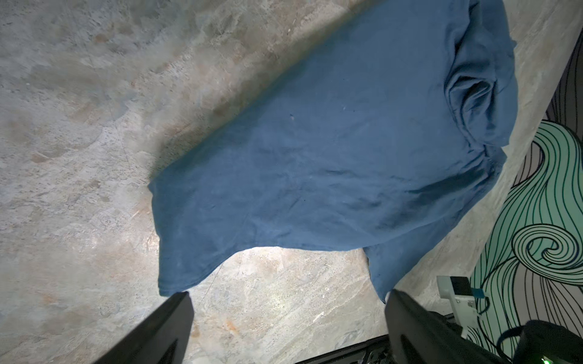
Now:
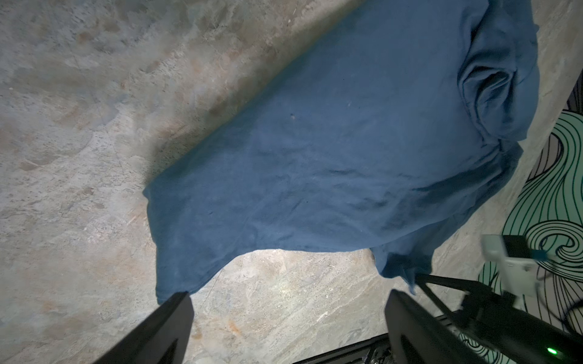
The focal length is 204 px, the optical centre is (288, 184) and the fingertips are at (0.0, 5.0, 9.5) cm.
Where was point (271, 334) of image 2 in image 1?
[268, 333]
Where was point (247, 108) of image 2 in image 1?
[249, 108]
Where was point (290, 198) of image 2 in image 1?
[289, 196]
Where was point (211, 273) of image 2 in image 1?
[212, 267]
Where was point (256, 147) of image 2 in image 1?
[258, 144]
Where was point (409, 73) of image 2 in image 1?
[399, 81]
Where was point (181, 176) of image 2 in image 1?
[186, 170]
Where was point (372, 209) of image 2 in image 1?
[366, 209]
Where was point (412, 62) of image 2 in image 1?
[402, 71]
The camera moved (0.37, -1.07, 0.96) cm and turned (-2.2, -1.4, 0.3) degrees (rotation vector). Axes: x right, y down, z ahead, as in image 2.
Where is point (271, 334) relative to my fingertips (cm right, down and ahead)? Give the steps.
In image 1: (268, 333)
Lens distortion: small, but non-square pixels can throw off triangulation
Estimated depth: about 29.4 cm
Right of the camera: about -2.4 cm
Down from the camera: about 20.2 cm
Offset = (right, down, depth) - fingertips = (-2.4, 20.2, 29.4) - (0.0, 5.0, 9.5) = (-2.4, 15.2, 19.9) cm
Between the fingers? no
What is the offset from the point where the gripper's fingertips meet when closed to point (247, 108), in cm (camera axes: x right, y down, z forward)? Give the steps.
In image 1: (249, 108)
Lens distortion: small
With the camera's turn undone = (249, 108) rotated by (2.2, 1.4, -0.3) degrees = (253, 100)
Shift in y = 100 - 108 = -8 px, too small to triangulate
Estimated depth: about 18.0 cm
Right of the camera: about -3.6 cm
Down from the camera: about -6.3 cm
Offset = (right, down, depth) - fingertips = (-3.6, -6.3, 18.0) - (0.0, 5.0, 9.5) = (-3.6, -11.3, 8.5) cm
Between the fingers? no
